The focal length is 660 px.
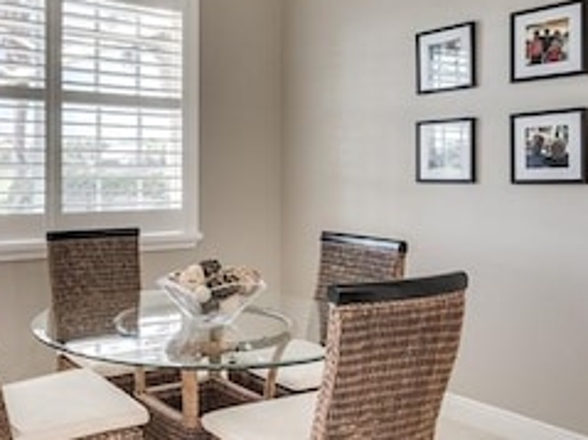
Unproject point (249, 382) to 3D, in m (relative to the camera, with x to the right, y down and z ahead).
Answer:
(-0.21, 0.66, 2.81)

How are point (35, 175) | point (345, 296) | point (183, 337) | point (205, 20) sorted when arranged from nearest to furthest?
point (345, 296) → point (183, 337) → point (35, 175) → point (205, 20)

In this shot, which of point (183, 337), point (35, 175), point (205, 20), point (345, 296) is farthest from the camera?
point (205, 20)

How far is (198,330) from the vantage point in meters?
2.30

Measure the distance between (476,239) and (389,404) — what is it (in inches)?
79.5

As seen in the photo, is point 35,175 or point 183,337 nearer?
point 183,337

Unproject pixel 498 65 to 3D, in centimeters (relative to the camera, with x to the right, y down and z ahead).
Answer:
(93, -75, 338)

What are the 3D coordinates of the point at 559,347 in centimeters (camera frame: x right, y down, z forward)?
(111, 55, 326)

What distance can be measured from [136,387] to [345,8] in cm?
261

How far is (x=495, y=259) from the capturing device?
3459mm

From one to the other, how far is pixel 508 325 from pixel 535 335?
0.13 metres

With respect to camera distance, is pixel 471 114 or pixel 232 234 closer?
pixel 471 114

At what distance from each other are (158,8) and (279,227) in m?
1.62

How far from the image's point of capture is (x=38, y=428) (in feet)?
5.96

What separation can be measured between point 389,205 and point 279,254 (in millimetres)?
930

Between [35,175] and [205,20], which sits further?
[205,20]

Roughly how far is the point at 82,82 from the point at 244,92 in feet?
3.79

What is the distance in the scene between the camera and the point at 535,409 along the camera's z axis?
11.0 feet

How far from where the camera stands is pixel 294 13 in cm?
432

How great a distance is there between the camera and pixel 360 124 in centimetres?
398

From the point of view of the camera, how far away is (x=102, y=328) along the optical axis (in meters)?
2.31

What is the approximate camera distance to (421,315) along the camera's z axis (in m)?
1.59

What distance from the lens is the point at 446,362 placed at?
5.58ft
